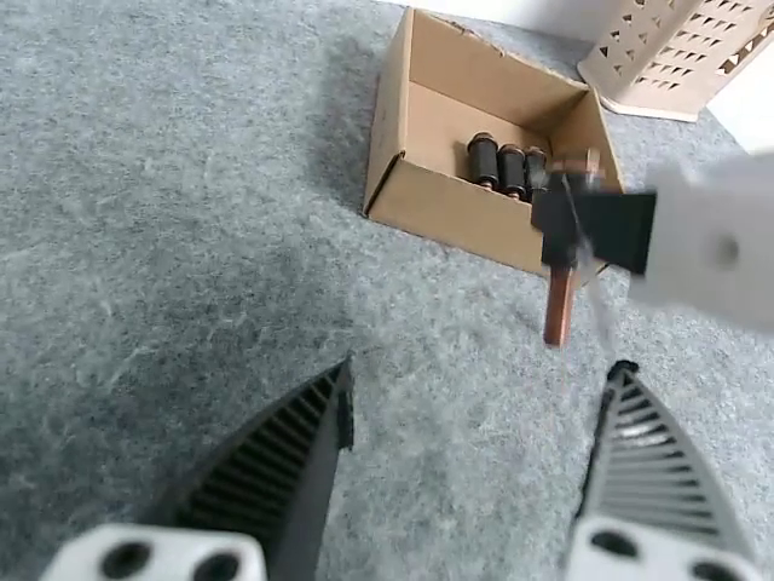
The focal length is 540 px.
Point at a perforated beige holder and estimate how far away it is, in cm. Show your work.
Position in the image: (665, 55)
Edges: (582, 60), (750, 60)
Span in pixels = 750 − 582 = 168 px
Real span ≈ 15.5 cm
Depth = focal length × real span ÷ span in pixels = 540 × 15.5 ÷ 168 = 49.8 cm
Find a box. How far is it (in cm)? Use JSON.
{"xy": [450, 85], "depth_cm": 40.4}
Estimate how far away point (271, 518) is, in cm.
8.4
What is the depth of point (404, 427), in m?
0.245
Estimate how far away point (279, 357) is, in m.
0.241
